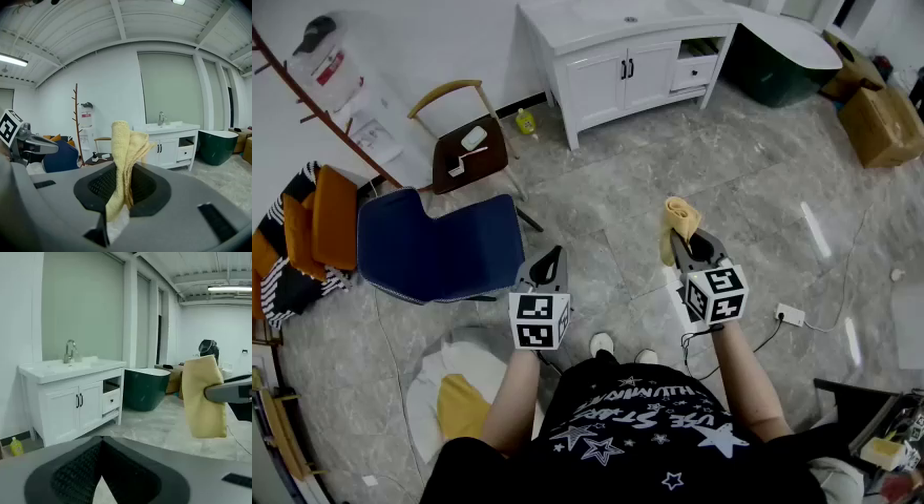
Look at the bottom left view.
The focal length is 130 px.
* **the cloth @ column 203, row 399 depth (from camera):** 0.242 m
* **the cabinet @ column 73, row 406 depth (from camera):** 1.074 m
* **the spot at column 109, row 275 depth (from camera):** 1.908 m
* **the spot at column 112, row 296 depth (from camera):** 2.061 m
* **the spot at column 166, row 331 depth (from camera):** 3.903 m
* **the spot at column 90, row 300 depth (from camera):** 1.695 m
